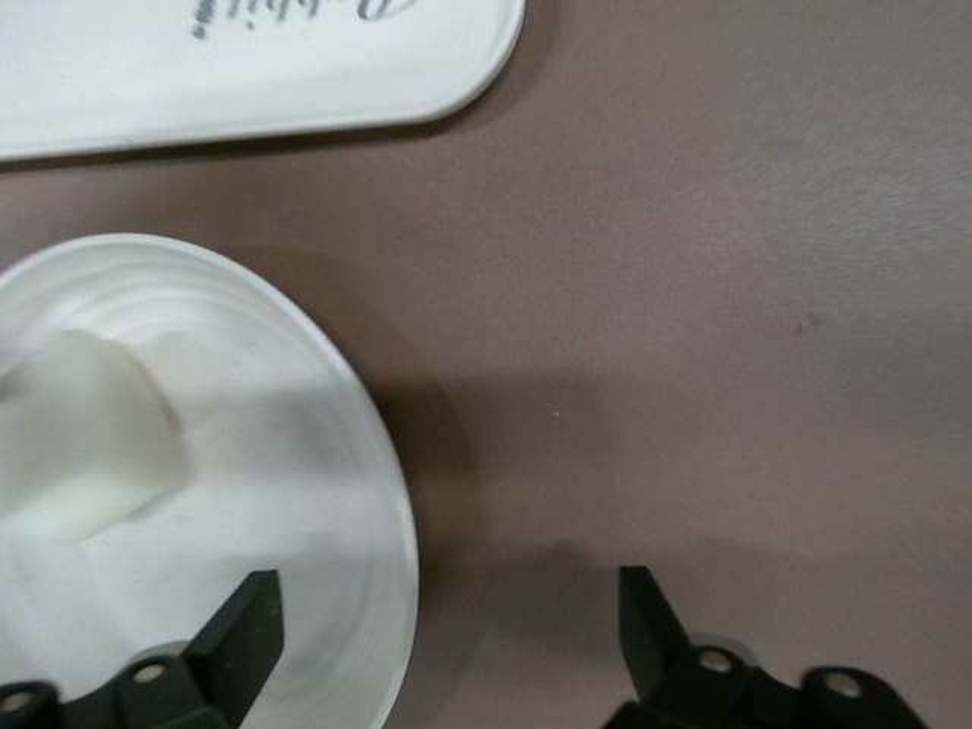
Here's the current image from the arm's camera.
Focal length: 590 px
the plate at pixel (295, 492) offset from gripper (L/R): left: 5.4 centimetres
the plate at pixel (295, 492) along-axis distance ahead of gripper: 3.4 centimetres
Image up/down needed from the gripper axis for the plate at pixel (295, 492): up
